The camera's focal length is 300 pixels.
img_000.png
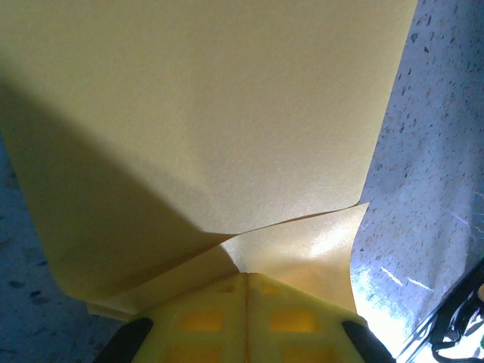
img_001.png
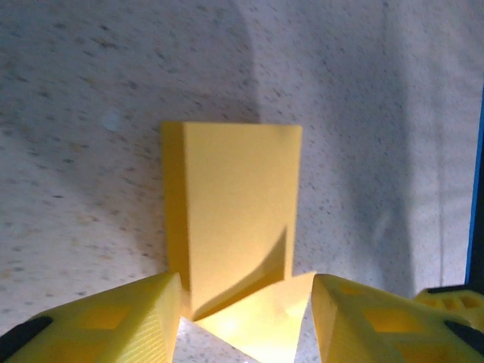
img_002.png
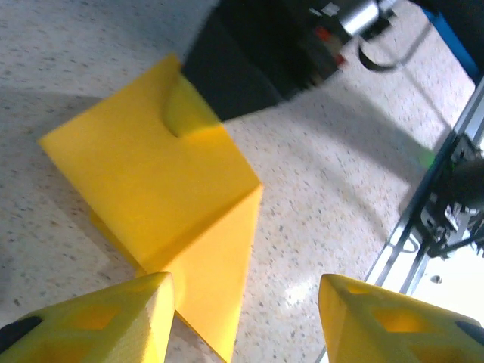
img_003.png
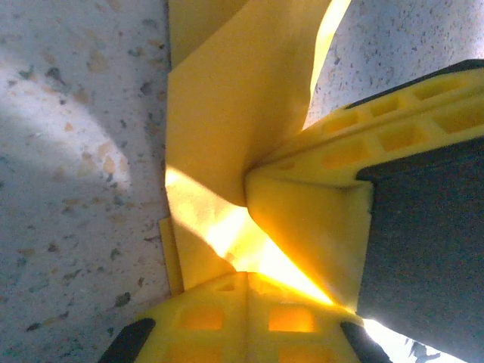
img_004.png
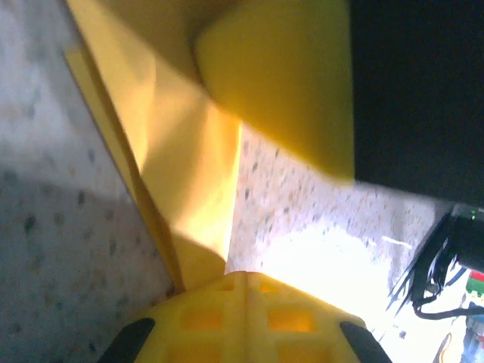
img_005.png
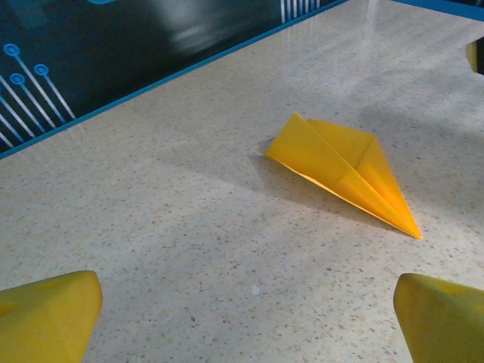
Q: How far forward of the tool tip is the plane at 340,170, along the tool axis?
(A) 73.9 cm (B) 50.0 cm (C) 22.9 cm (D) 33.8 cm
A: C
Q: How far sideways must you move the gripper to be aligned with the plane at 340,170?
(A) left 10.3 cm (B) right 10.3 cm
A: B
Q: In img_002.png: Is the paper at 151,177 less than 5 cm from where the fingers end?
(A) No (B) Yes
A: A
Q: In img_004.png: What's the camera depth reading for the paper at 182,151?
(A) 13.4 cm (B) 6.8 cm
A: B
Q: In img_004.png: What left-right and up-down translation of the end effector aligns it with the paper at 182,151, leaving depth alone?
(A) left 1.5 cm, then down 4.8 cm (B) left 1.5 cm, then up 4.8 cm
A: B
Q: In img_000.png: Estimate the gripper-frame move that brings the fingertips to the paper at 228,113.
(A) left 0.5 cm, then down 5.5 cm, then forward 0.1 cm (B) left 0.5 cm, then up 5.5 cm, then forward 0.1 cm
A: B
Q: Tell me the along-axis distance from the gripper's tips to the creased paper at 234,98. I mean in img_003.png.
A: 0.6 cm
